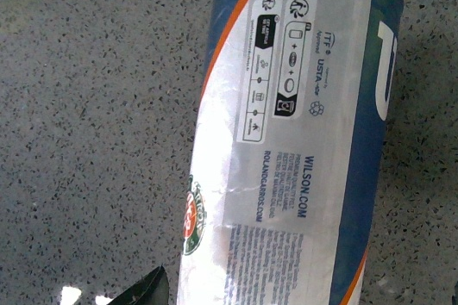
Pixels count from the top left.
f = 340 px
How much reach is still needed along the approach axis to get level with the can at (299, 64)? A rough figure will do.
1 inch.

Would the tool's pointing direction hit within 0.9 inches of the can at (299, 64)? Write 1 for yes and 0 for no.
0

